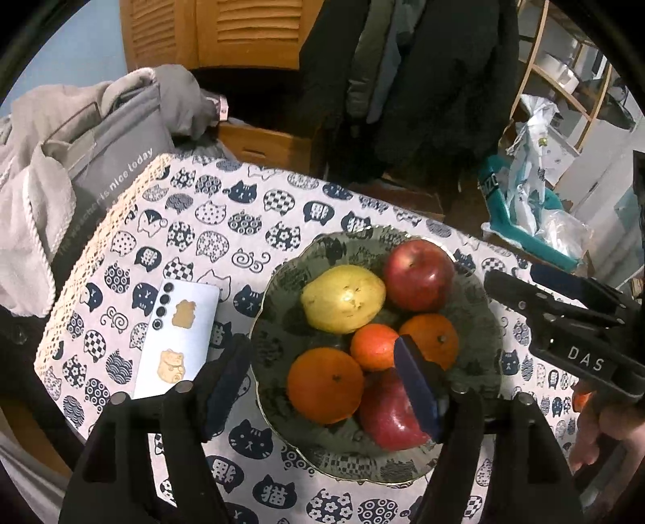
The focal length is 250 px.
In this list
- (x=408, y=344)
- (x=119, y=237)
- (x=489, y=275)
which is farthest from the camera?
(x=119, y=237)

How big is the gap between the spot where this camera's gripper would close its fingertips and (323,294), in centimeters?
8.1

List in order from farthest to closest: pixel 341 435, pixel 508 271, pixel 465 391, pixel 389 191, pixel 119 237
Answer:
pixel 389 191 > pixel 508 271 > pixel 119 237 > pixel 341 435 > pixel 465 391

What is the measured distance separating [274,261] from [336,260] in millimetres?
71

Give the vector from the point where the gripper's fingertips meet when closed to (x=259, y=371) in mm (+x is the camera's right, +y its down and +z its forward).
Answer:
(-51, 47, 59)

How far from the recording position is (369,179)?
729 mm

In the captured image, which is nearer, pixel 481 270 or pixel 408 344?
pixel 408 344

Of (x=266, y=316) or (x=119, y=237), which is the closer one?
(x=266, y=316)

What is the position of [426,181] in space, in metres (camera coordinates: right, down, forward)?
(0.346, -0.295, 0.721)

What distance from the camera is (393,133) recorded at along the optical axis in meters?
0.411

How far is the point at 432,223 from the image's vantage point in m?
0.311

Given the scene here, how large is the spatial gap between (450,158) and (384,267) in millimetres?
457

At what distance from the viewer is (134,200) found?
0.272 m

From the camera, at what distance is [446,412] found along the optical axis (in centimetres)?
6.4

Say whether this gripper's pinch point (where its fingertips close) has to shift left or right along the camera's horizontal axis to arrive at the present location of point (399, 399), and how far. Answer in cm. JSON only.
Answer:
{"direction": "right", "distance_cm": 6.0}

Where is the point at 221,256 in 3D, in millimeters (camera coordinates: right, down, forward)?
(-115, -18, 272)

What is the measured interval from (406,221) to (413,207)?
0.412m

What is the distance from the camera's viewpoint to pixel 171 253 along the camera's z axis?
0.858 feet

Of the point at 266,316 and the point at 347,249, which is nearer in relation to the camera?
the point at 266,316

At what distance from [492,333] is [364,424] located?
6.44 inches

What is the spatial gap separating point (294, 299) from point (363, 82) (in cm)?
42.9

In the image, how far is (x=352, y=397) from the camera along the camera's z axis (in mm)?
174

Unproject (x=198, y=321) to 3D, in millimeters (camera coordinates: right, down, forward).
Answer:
(-125, 51, 227)

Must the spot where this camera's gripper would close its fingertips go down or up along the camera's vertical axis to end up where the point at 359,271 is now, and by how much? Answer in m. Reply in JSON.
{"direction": "up", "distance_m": 0.035}

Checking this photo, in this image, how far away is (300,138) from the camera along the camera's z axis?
2.060 feet

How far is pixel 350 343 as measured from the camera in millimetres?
236

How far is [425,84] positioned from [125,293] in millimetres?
550
